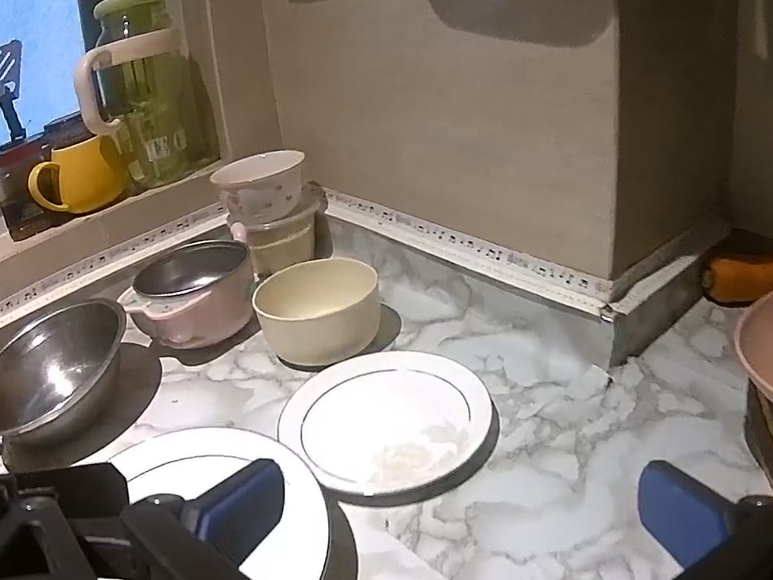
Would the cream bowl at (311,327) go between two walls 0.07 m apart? No
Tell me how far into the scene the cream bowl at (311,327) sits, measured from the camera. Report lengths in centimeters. Roughly 46.7 cm from the viewpoint.
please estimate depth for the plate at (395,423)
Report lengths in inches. Its depth is about 16.8 in.
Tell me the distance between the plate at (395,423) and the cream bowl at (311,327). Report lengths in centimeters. Approximately 10.9 cm.
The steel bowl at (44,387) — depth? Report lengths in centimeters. Roughly 47.9 cm.
